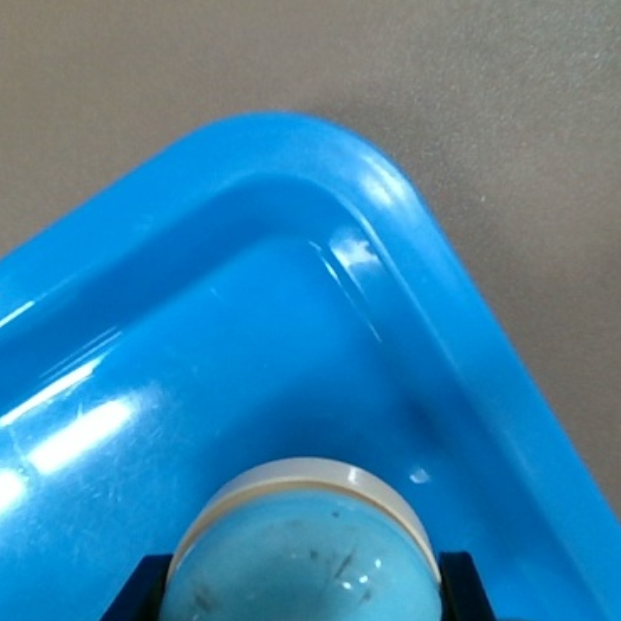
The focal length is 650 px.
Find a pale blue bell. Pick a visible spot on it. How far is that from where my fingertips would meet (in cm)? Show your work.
Where the fingertips would meet: at (305, 579), depth ≈ 16.4 cm
Pale blue bell: at (302, 608), depth ≈ 11.4 cm
Forward = object depth - fingertip depth = 11.4 - 16.4 = -5.0 cm
Right of the fingertips ≈ 0.3 cm
Down from the fingertips ≈ -1.3 cm
Distance = √(forward² + right² + down²) = √((-5.0)² + 0.3² + (-1.3)²) = 5.2 cm
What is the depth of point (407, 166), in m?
0.164
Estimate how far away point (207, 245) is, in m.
0.150
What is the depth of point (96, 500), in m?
0.171
